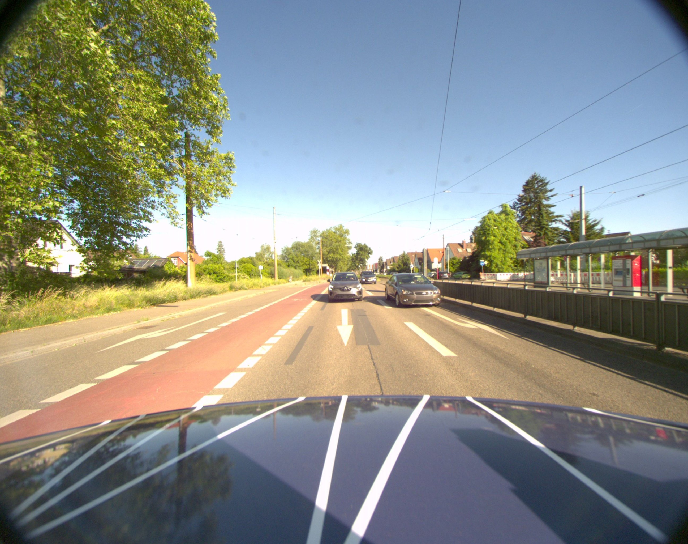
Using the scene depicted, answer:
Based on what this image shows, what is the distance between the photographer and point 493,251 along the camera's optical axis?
38948 mm

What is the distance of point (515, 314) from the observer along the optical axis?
7.13m

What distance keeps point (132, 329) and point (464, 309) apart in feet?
37.7

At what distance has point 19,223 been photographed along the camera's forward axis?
22.9ft

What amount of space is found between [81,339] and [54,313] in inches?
121

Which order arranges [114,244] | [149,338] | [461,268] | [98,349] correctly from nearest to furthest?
[98,349] < [149,338] < [114,244] < [461,268]

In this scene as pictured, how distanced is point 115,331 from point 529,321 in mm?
11935

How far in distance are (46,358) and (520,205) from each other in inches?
3592

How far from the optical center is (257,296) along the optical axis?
18139 millimetres

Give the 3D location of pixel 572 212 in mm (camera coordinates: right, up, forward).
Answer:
(44199, 12107, 47029)

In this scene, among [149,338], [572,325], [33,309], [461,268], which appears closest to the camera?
[572,325]

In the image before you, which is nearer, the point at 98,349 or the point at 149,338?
the point at 98,349

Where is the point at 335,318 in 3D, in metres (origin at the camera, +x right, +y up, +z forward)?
(-0.36, -1.59, 8.75)

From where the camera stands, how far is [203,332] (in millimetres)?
7266

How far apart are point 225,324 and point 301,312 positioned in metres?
3.04

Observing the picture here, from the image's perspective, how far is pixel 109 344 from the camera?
627cm

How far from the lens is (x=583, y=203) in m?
26.1

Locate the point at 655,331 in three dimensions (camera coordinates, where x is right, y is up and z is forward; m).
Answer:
(4.98, -0.92, 3.89)

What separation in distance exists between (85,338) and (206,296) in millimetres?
8658

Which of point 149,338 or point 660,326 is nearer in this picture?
point 660,326

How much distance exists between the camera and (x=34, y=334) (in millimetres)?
6820

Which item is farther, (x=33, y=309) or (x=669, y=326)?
(x=33, y=309)

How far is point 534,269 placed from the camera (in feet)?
60.2
